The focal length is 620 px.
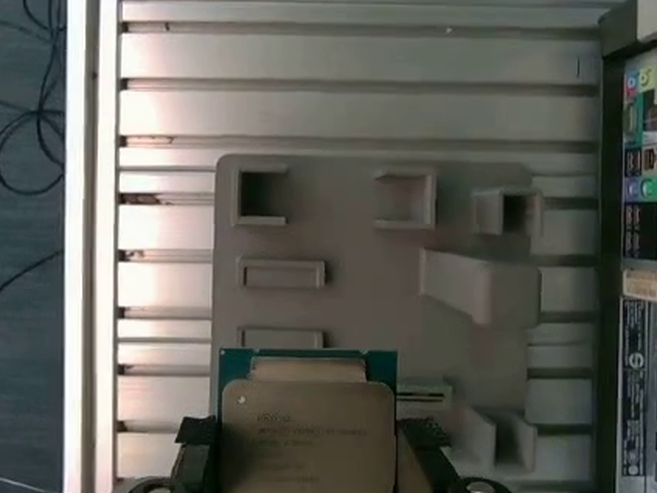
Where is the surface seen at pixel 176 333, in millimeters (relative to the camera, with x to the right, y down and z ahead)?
(-106, 60, 424)

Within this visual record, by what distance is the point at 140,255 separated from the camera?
16.51 inches

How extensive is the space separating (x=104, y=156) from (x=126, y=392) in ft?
0.54

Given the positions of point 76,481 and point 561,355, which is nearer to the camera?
point 76,481

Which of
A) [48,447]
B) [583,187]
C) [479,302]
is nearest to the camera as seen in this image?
[479,302]

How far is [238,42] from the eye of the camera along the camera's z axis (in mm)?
414

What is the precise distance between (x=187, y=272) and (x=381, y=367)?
28.5cm

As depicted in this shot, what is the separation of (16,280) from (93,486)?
91.3cm

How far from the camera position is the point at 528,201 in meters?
0.40

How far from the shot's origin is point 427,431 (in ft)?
0.48

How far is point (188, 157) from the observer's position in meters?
0.42

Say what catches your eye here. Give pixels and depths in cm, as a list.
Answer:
- grey tray [365, 237]: 42.4 cm
- cpu [306, 447]: 14.8 cm

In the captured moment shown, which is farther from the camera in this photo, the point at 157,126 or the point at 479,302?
the point at 157,126

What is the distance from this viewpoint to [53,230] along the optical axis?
1202mm

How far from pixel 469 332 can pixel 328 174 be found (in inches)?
5.71

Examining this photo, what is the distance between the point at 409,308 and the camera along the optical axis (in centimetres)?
43.1

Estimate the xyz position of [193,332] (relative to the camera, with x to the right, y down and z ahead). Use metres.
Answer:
(-0.094, 0.059, 0.425)

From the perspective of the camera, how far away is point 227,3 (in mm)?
412
